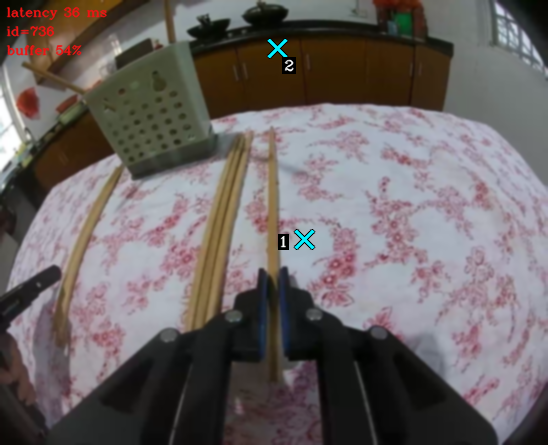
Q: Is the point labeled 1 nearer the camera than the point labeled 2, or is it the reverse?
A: point labeled 1
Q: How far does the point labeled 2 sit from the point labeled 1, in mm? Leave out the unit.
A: 1295
